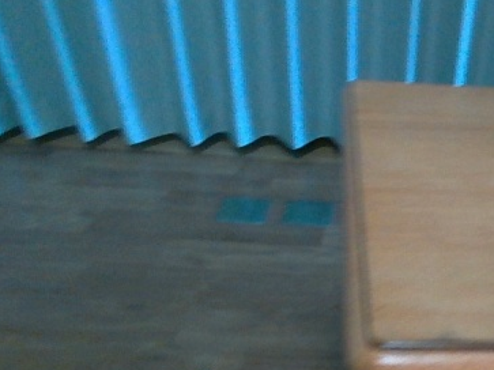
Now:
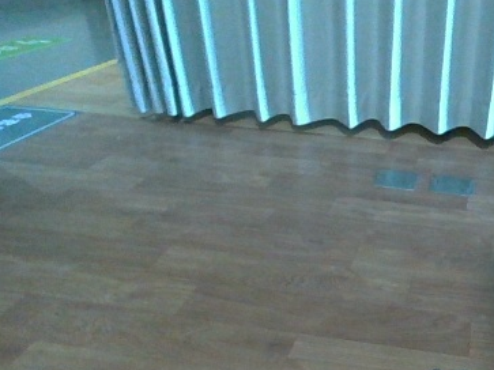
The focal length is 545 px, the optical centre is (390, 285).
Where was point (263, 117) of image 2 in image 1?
[88, 136]
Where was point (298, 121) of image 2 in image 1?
[132, 139]
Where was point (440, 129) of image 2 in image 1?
[296, 144]
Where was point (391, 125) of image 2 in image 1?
[241, 141]
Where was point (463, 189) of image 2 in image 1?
[320, 218]
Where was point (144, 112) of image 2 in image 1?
out of view
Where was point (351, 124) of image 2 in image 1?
[195, 141]
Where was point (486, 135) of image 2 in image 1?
hidden
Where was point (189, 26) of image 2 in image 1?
out of view
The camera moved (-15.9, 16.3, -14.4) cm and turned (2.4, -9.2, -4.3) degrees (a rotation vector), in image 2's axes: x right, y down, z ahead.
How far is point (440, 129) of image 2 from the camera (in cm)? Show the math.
In image 1: (296, 144)
Lens distortion: small
With the camera's turn undone = (296, 144) rotated by (-2.4, 9.2, 4.3) degrees = (395, 167)
Parallax in x = 395 - 440 = -45 px
Pixels from centre = 395 - 390 = 5 px
Depth = (focal length · move right - pixels from centre · move ahead) / parallax = (545 · (-15.9) - 5 · (-14.4)) / (-45) = (-8665.5 - (-72)) / (-45) = -8593.5 / (-45) = 191.0 cm
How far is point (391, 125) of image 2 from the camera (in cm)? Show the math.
In image 1: (241, 141)
Lens distortion: small
With the camera's turn undone = (241, 141) rotated by (-2.4, 9.2, 4.3) degrees = (343, 162)
Parallax in x = 343 - 391 = -48 px
Pixels from centre = 343 - 390 = -47 px
Depth = (focal length · move right - pixels from centre · move ahead) / parallax = (545 · (-15.9) - (-47) · (-14.4)) / (-48) = (-8665.5 - 676.8) / (-48) = -9342.3 / (-48) = 194.6 cm
